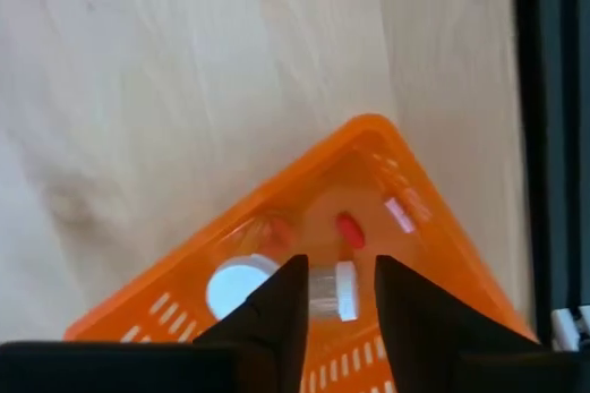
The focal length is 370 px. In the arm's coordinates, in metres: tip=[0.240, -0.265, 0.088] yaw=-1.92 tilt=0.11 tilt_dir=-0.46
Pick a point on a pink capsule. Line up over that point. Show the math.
Pink capsule: at (400, 212)
Where the gripper would land: (324, 215)
Offset right in the image: about 0.034 m
Offset up in the image: about 0.002 m
Image right, in the arm's axes = (cos(yaw), sin(yaw)) = (cos(-1.92), sin(-1.92)) = (-0.342, -0.940)
Image up, in the arm's axes = (-sin(yaw), cos(yaw)) = (0.940, -0.342)
Move = offset right * image right + offset up * image up = 0.034 * (-0.342, -0.940) + 0.002 * (0.940, -0.342) = (-0.010, -0.033) m
Target = tip + move = (0.240, -0.265) + (-0.010, -0.033) = (0.230, -0.298) m
Distance to move = sqrt((-0.010)^2 + (-0.033)^2) = 0.034 m
Lined up already (within 0.02 m)? 0.034 >= 0.02, so no
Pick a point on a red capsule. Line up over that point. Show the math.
Red capsule: at (349, 231)
Where the gripper would land: (324, 215)
Offset right in the image: about 0.011 m
Offset up in the image: about -0.007 m
Image right, in the arm's axes = (cos(yaw), sin(yaw)) = (cos(-1.92), sin(-1.92)) = (-0.342, -0.940)
Image up, in the arm's axes = (-sin(yaw), cos(yaw)) = (0.940, -0.342)
Move = offset right * image right + offset up * image up = 0.011 * (-0.342, -0.940) + (-0.007) * (0.940, -0.342) = (-0.010, -0.008) m
Target = tip + move = (0.240, -0.265) + (-0.010, -0.008) = (0.230, -0.273) m
Distance to move = sqrt((-0.010)^2 + (-0.008)^2) = 0.013 m
Lined up already (within 0.02 m)? 0.013 < 0.02, so yes
